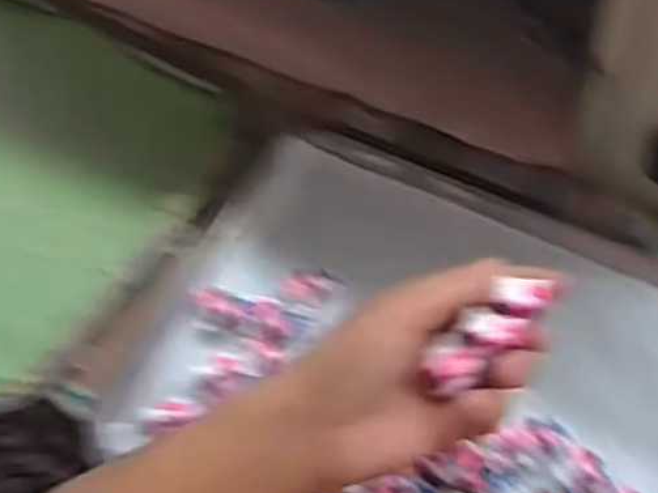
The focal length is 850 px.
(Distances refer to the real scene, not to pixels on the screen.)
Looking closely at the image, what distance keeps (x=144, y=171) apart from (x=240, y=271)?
103mm

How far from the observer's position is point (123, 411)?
1.686ft

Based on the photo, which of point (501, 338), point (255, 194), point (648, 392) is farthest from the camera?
point (255, 194)

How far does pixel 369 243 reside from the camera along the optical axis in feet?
1.84

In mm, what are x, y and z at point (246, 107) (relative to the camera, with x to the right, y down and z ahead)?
(-49, -89, 586)

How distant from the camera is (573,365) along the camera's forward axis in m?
0.51

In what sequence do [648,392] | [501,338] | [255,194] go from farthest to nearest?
1. [255,194]
2. [648,392]
3. [501,338]

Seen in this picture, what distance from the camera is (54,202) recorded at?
0.61m

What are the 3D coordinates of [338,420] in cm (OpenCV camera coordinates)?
(0.5, 7.3, 35.9)

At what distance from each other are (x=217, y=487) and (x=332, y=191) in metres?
0.26

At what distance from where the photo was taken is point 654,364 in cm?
49.1

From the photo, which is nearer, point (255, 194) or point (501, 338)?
point (501, 338)

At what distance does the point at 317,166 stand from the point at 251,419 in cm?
25.6

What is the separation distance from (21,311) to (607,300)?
0.36m

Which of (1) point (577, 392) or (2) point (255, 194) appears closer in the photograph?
(1) point (577, 392)

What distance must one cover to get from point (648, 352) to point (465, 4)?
0.984 feet

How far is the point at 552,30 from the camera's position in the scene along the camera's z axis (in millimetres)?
596

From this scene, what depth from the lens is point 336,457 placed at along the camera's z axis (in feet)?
1.18

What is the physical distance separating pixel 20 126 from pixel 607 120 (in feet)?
1.29

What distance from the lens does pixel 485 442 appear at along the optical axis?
46.5 centimetres

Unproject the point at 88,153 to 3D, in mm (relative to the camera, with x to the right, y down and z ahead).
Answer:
(-153, -60, 621)

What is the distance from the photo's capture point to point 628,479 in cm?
46.6
